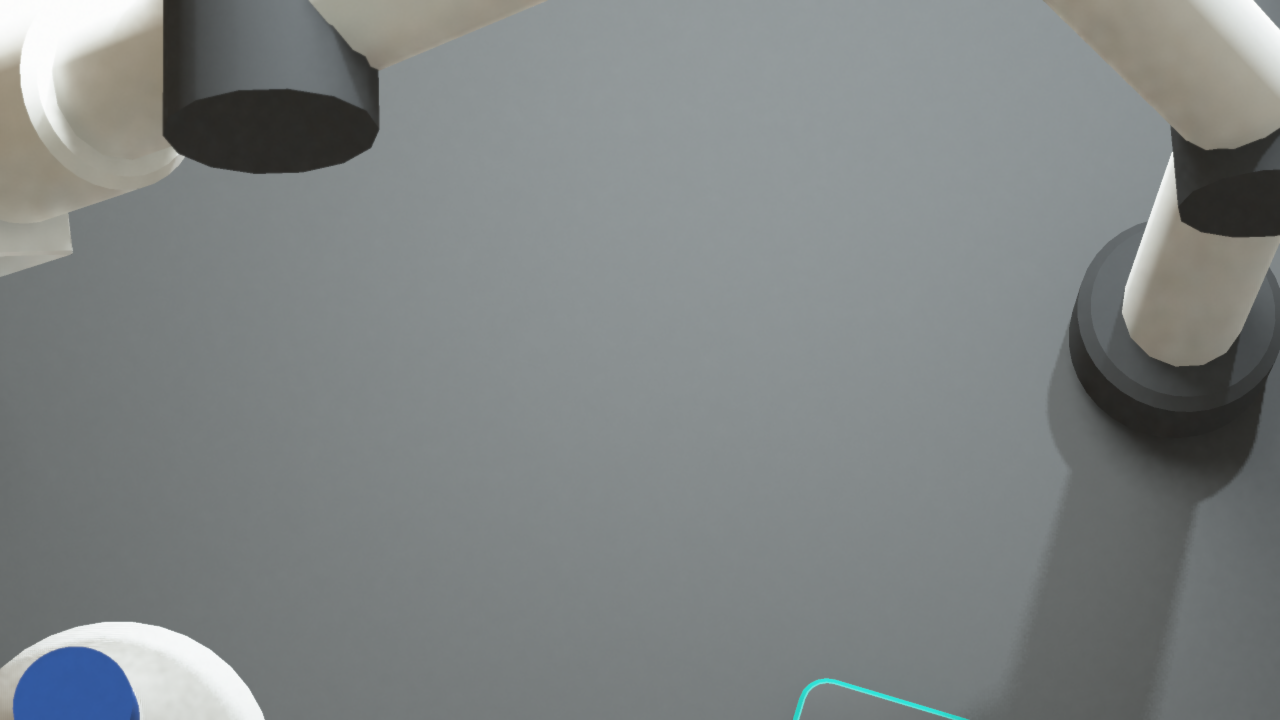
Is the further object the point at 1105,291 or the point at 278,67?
the point at 1105,291

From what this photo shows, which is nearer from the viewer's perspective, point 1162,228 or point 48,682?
point 48,682

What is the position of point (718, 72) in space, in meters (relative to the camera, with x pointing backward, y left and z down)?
(-1.363, -0.028, -0.102)

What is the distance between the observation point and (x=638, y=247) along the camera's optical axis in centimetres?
134.1

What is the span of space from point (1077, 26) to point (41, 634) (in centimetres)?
44.5

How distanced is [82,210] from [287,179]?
72mm

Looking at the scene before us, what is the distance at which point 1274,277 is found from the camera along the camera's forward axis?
4.279ft

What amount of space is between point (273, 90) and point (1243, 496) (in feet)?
1.616

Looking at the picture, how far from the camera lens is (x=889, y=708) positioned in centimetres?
127.6

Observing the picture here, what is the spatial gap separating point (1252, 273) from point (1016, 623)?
155mm

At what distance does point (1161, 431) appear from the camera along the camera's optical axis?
1309 mm

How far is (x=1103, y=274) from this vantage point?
1.301 metres

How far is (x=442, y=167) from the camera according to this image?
135.0 cm

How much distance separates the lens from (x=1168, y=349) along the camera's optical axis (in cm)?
127.9

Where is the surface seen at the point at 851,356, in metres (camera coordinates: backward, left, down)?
(-1.327, -0.073, -0.001)

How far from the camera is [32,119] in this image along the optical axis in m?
1.002

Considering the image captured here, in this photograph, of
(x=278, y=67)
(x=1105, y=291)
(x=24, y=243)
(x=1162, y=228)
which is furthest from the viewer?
(x=1105, y=291)

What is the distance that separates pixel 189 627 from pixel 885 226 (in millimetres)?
278

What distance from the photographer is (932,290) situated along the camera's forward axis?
133.6cm

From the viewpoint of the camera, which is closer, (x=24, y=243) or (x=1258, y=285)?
(x=24, y=243)

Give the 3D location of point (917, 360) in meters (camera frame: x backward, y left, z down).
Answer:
(-1.327, -0.096, 0.000)

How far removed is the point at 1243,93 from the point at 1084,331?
22.1 centimetres

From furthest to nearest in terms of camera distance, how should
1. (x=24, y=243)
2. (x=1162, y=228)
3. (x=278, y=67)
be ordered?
1. (x=1162, y=228)
2. (x=24, y=243)
3. (x=278, y=67)
